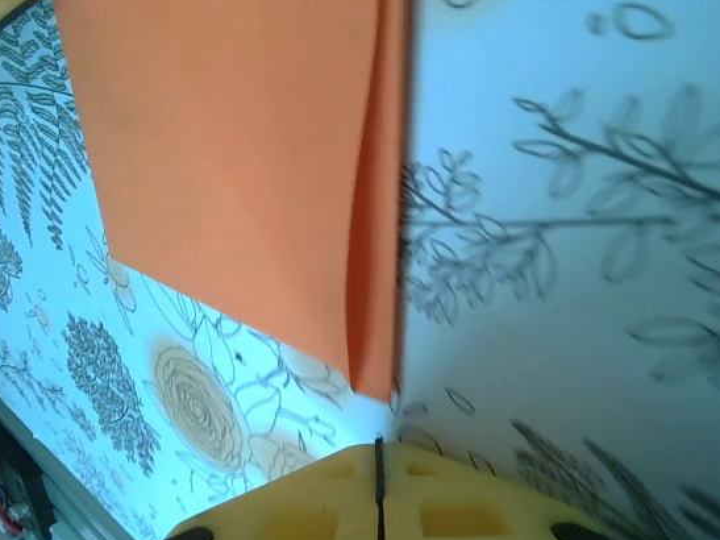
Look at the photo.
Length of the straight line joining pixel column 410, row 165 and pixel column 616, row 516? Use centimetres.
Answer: 5.6 cm
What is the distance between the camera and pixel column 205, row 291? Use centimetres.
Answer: 11.4 cm
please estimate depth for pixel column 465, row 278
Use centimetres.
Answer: 7.1 cm
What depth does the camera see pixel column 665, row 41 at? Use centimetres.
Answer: 4.8 cm
